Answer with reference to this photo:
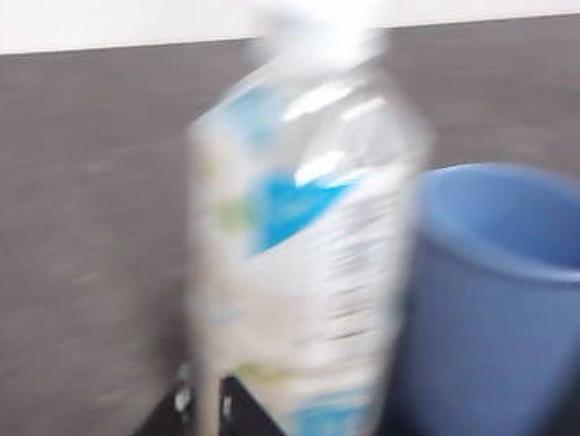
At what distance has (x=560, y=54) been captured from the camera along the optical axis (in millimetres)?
845

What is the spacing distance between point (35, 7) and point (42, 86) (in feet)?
0.277

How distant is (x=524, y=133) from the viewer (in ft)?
2.193

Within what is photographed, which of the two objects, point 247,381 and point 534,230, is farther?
point 534,230

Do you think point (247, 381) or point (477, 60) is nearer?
point (247, 381)

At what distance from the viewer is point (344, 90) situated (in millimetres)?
232

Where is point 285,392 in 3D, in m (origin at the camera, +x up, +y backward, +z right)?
(-0.056, -0.252, -0.001)

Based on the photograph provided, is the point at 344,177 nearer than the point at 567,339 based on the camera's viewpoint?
Yes

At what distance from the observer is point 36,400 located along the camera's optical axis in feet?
1.146

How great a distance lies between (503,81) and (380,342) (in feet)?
1.815

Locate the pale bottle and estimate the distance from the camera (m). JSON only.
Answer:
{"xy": [308, 232], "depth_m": 0.225}

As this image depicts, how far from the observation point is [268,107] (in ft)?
0.715

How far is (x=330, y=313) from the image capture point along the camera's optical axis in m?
0.242

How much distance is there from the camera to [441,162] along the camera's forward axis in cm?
60.7

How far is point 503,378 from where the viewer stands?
319mm

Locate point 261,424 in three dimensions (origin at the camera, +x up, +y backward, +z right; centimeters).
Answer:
(-2.8, -10.4, -0.4)

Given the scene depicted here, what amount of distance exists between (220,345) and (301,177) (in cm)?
6.3

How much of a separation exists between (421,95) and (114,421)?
46.6 cm
